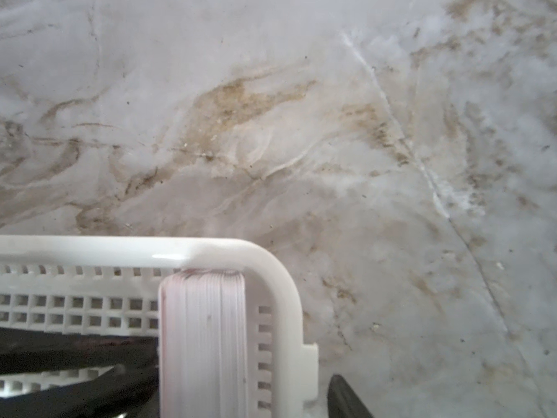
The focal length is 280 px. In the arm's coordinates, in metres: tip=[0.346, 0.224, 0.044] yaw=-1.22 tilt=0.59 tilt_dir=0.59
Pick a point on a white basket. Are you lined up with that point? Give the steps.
White basket: pixel (27, 301)
Where the gripper would land: (251, 393)
Offset right in the image ≈ -0.103 m
Offset up in the image ≈ 0.025 m
Image right, in the arm's axes = (cos(yaw), sin(yaw)) = (cos(-1.22), sin(-1.22)) = (0.344, -0.939)
Image up, in the arm's axes = (-sin(yaw), cos(yaw)) = (0.939, 0.344)
Move = offset right * image right + offset up * image up = -0.103 * (0.344, -0.939) + 0.025 * (0.939, 0.344) = (-0.012, 0.105) m
Goal = tip + move = (0.346, 0.224) + (-0.012, 0.105) = (0.334, 0.329) m
Distance to move = sqrt((-0.012)^2 + 0.105^2) = 0.106 m
Lined up (within 0.02 m)? 0.106 >= 0.02, so no
